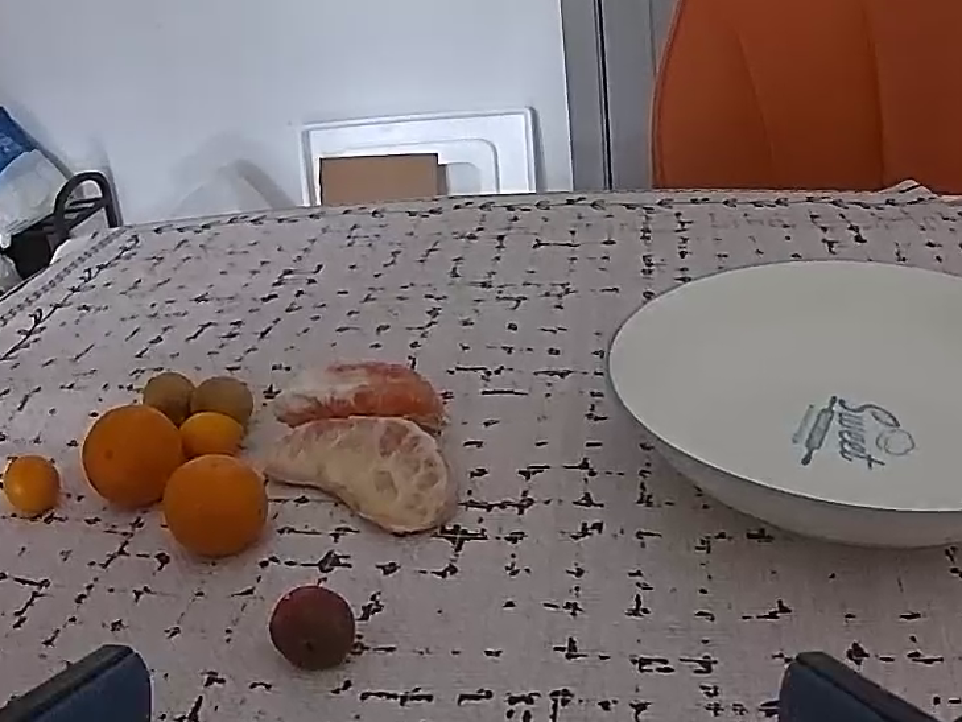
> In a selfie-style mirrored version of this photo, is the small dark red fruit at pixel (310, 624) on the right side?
Yes
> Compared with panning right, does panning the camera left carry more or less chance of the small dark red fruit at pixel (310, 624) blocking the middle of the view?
More
